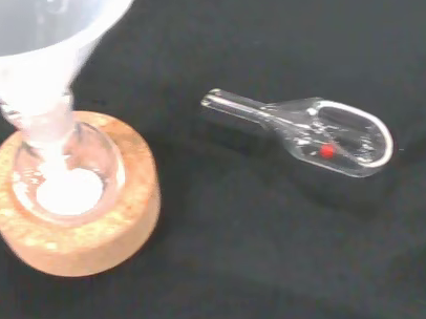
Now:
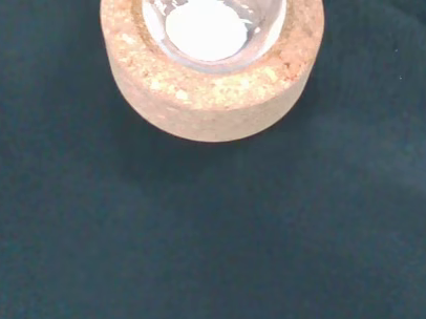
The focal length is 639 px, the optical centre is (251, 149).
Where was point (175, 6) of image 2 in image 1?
[37, 183]
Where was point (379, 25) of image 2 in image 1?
[209, 161]
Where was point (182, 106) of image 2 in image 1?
[53, 254]
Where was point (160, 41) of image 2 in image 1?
[30, 209]
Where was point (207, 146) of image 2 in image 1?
[84, 279]
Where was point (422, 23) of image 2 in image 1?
[241, 154]
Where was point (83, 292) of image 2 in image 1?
out of view
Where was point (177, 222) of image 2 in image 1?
out of view
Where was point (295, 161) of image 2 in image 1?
[154, 276]
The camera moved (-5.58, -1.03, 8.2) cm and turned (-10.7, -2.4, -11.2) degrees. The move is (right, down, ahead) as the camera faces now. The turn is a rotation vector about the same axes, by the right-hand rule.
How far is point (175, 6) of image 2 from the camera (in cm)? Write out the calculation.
Match in image 1: (37, 183)
Lens distortion: small
Without the rotation = (37, 183) rotated by (10.7, 2.4, 11.2) degrees = (73, 24)
Disparity in x = 73 - 175 = -102 px
Pixels from centre = 73 - 251 = -178 px
Depth = (focal length × move right - pixels from centre × move ahead) / disparity = (639 × (-5.58) - (-178) × 8.2) / (-102) = (-3565.62 - (-1459.6)) / (-102) = -2106.02 / (-102) = 20.6 cm
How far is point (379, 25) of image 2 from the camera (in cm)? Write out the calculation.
Match in image 1: (209, 161)
Lens distortion: small
Without the rotation = (209, 161) rotated by (10.7, 2.4, 11.2) degrees = (246, 36)
Disparity in x = 246 - 379 = -133 px
Pixels from centre = 246 - 251 = -5 px
Depth = (focal length × move right - pixels from centre × move ahead) / disparity = (639 × (-5.58) - (-5) × 8.2) / (-133) = (-3565.62 - (-41)) / (-133) = -3524.62 / (-133) = 26.5 cm
